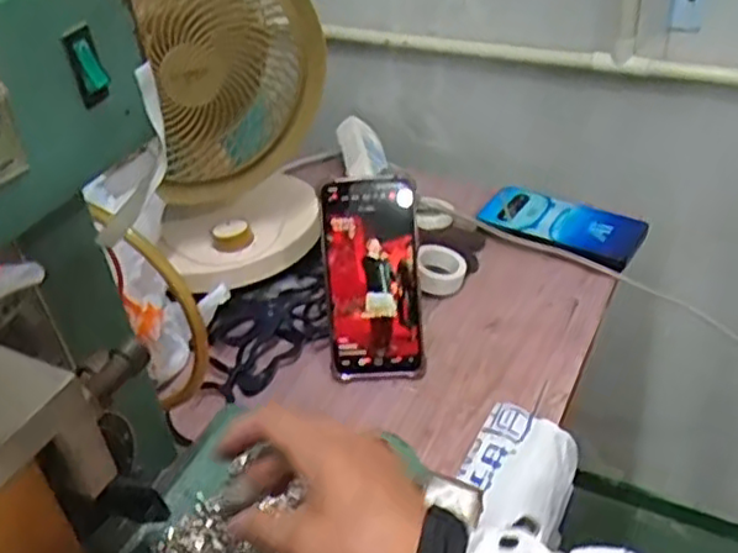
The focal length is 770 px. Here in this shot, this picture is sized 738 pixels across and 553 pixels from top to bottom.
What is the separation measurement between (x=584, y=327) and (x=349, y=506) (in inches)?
15.39

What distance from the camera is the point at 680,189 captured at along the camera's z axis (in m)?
1.081

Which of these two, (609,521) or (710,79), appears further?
(609,521)

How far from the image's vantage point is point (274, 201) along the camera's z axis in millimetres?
822

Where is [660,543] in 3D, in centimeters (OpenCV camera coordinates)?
(49.2, 45.0, 129.0)

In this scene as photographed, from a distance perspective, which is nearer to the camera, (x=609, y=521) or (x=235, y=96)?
(x=235, y=96)

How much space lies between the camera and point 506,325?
27.06 inches

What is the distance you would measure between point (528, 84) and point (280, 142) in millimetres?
477

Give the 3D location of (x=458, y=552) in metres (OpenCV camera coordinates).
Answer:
(0.041, 0.126, 0.351)

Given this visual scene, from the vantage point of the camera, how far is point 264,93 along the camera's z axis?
734 millimetres

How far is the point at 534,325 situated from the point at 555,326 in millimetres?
19

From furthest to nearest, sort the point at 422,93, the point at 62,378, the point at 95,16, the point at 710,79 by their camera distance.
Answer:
1. the point at 422,93
2. the point at 710,79
3. the point at 95,16
4. the point at 62,378

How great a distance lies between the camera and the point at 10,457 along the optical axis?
20.9cm

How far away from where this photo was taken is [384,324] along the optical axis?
0.638 metres

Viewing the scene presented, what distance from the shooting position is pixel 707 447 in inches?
46.26

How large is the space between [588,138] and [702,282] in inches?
12.57

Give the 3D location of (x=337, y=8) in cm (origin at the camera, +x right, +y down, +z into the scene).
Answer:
(-4.2, -35.8, 102.3)

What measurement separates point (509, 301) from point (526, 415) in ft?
0.462

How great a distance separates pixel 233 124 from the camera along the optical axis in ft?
2.173

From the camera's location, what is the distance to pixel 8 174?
0.284m

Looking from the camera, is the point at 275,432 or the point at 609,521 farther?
the point at 609,521

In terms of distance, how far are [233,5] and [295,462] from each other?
38.7 centimetres

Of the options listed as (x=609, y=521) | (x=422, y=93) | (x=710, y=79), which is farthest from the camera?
(x=609, y=521)
